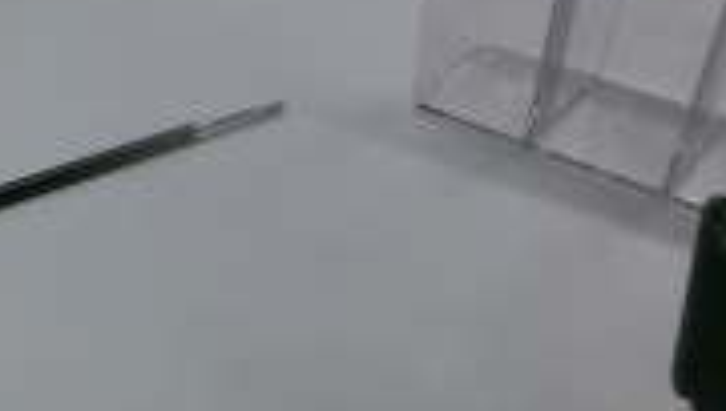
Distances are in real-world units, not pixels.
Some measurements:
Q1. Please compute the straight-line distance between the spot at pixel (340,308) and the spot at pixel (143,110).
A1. 11.2 cm

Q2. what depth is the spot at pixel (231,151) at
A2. 28.0 cm

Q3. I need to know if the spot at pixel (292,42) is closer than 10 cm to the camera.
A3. no

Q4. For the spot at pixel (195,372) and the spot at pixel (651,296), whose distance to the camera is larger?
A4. the spot at pixel (651,296)

